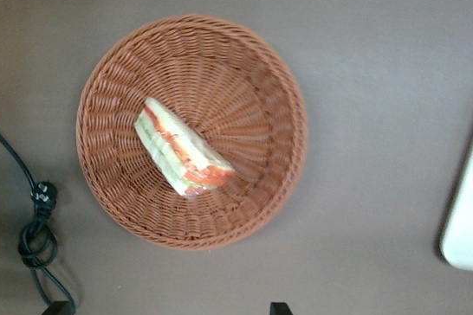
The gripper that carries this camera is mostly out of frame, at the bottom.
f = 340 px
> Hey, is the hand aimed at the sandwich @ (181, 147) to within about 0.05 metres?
no
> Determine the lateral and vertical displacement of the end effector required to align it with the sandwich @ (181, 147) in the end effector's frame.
left 0.005 metres; up 0.074 metres
